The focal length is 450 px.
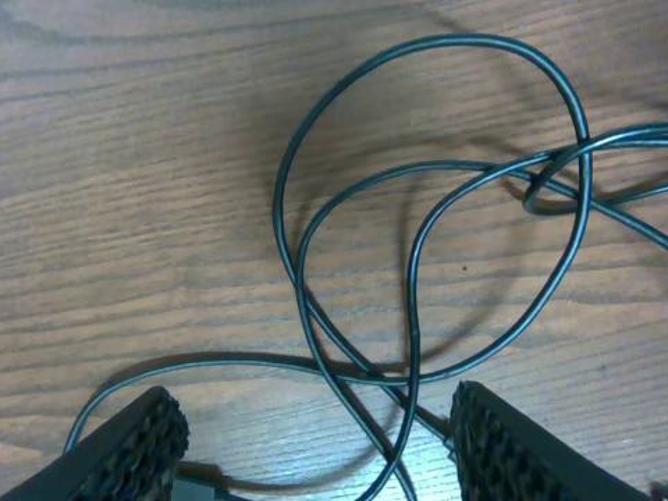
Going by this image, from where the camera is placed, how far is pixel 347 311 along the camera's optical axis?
0.231m

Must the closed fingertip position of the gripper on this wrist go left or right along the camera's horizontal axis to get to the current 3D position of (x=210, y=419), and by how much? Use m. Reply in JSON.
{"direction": "left", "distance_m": 0.058}

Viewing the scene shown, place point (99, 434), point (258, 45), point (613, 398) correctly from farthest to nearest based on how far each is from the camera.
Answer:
point (258, 45)
point (613, 398)
point (99, 434)

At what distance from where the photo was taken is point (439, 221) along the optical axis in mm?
235

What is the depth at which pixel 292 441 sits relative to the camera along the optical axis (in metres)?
0.225

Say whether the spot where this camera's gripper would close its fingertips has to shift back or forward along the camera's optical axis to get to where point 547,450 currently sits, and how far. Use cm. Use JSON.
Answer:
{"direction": "back", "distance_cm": 2.7}

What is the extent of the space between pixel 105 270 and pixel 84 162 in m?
0.062

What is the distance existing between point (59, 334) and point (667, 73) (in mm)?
348

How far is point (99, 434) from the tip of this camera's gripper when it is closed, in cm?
4.2

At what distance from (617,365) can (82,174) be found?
0.966ft

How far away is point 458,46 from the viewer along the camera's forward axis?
24.5 centimetres

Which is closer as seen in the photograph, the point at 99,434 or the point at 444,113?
the point at 99,434

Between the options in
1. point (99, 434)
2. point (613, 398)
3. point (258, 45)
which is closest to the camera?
point (99, 434)

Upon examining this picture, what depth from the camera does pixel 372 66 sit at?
24.2cm

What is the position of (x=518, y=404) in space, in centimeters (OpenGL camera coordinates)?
(9.0, -7.6, -22.5)

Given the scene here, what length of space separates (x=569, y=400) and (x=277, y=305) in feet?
0.497

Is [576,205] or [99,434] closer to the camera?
[99,434]

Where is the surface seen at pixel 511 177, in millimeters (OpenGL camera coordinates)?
(91, 38, -237)

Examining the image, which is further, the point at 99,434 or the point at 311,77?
the point at 311,77

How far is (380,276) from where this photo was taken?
0.233m

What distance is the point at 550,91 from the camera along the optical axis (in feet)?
0.792

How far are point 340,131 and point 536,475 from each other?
20.4cm

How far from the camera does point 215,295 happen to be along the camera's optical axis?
233 millimetres

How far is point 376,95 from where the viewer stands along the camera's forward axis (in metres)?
0.243

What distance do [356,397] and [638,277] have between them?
0.153 metres

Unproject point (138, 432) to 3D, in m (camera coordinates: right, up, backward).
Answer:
(-0.032, -0.030, -0.073)

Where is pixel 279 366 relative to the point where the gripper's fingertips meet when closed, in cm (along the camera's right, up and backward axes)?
(-2.3, -2.5, -13.2)
